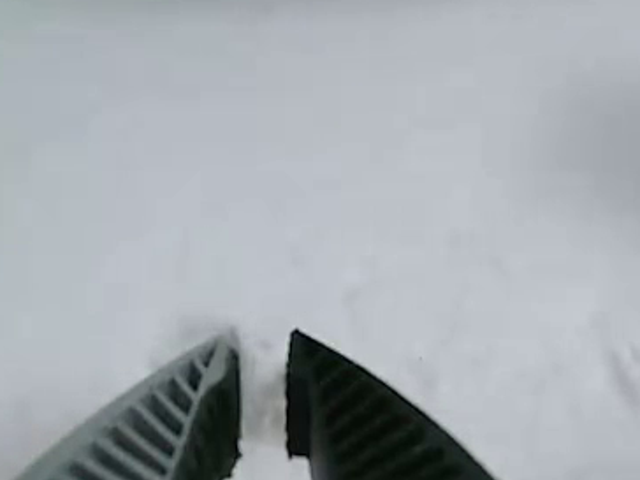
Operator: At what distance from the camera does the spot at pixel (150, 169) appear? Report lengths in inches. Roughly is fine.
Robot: 12 inches
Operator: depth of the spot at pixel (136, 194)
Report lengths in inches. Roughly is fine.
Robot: 12 inches
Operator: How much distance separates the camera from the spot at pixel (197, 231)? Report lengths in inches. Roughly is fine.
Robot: 11 inches
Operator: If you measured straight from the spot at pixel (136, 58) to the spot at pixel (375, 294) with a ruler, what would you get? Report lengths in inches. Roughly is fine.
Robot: 7 inches
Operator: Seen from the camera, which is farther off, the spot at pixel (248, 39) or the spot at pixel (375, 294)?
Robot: The spot at pixel (248, 39)
